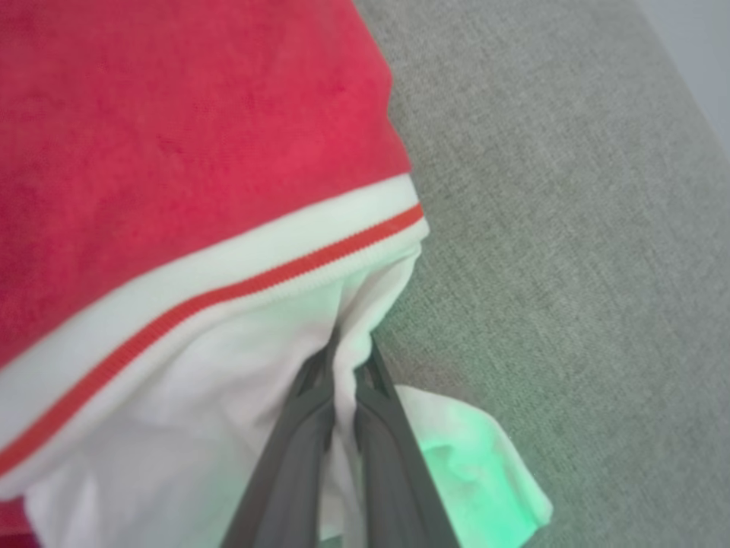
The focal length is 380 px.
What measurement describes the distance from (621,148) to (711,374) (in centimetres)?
8.8

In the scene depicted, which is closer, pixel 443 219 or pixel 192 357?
pixel 192 357

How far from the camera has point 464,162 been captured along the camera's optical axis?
4.53 inches

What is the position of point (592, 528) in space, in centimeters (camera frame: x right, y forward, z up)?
(7.3, 12.1, -8.1)

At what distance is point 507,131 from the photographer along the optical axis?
0.121m

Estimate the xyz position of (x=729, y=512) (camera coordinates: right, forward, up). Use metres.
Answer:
(0.135, 0.140, -0.089)

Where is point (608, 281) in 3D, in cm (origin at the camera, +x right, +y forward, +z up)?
(8.0, 12.8, -0.2)

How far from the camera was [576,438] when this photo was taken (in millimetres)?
121

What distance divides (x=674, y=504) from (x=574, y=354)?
0.069 meters

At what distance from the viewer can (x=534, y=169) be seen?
0.123 meters

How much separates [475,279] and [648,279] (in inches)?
2.63

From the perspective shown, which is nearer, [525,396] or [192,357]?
[192,357]

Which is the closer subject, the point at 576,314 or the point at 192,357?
the point at 192,357

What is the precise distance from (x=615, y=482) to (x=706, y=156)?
0.405ft

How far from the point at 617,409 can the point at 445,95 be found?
11.4 centimetres

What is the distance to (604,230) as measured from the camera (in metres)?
0.129

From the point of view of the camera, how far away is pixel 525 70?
12.5 centimetres

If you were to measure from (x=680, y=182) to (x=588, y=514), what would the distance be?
0.120 metres

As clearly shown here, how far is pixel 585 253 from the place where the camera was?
0.126 meters

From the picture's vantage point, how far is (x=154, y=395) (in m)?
0.081

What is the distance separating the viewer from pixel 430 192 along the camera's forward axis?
4.36 inches
